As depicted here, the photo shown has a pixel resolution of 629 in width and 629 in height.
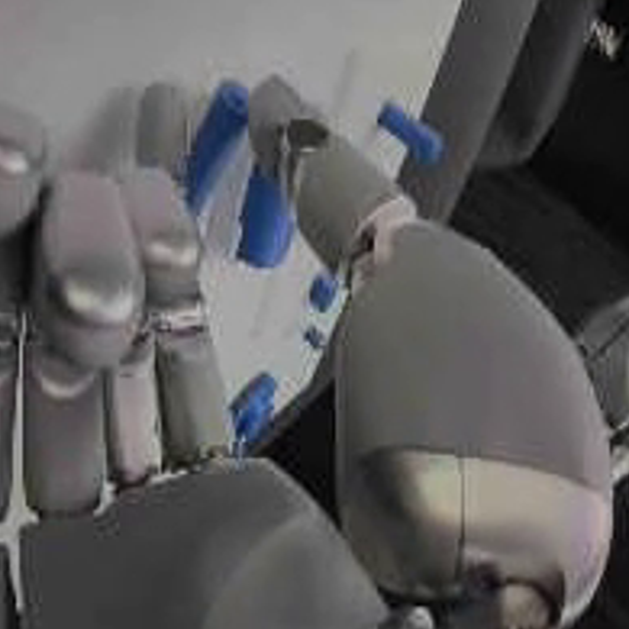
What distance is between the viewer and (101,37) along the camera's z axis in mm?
105

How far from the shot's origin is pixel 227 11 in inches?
5.38

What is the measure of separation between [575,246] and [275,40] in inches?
118.16

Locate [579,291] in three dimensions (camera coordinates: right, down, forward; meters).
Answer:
(1.584, -0.050, 2.385)

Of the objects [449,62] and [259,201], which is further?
[449,62]

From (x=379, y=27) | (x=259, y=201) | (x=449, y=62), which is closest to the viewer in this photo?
(x=259, y=201)

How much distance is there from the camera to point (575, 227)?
8.973ft

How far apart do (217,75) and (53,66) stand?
0.219 ft

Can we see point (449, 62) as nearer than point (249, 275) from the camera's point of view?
No

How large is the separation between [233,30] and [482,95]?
481 mm

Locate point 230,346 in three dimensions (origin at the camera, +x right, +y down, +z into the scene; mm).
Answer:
(-56, 18, 289)

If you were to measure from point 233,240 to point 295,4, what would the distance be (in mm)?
100

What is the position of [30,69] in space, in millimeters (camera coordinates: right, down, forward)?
(-78, -53, 93)

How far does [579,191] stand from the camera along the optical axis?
2841 mm

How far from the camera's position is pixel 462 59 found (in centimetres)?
38.9

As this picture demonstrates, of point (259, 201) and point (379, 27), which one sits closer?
point (259, 201)

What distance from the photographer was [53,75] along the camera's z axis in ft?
0.33

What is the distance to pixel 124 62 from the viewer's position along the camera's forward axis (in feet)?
0.38

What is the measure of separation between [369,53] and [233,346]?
0.573ft

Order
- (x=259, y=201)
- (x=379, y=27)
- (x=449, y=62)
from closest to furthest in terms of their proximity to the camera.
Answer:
(x=259, y=201), (x=379, y=27), (x=449, y=62)

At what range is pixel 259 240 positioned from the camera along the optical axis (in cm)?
18.8

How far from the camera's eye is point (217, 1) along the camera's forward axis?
0.430 feet

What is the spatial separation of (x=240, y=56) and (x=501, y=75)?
0.56m
